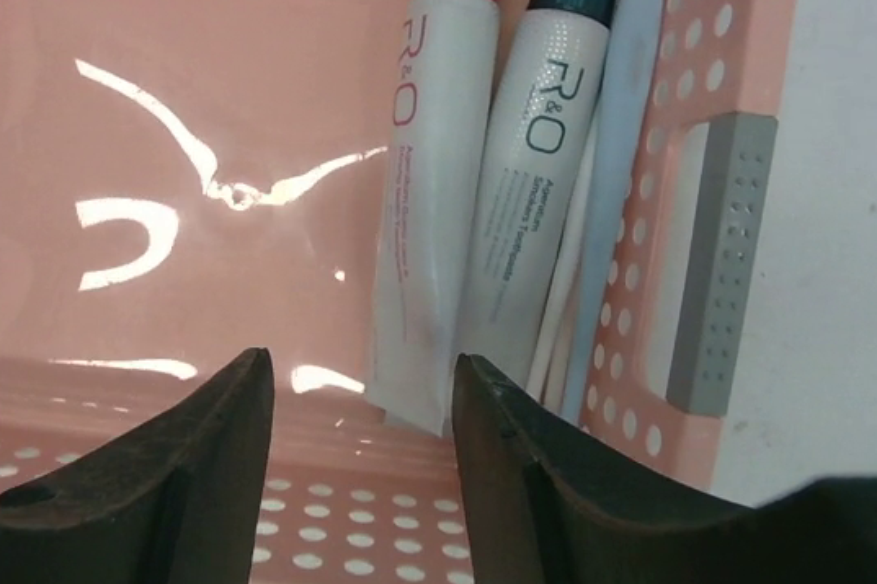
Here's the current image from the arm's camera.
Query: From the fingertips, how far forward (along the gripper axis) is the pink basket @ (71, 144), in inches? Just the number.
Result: 4.8
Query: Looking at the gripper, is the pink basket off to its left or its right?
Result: left
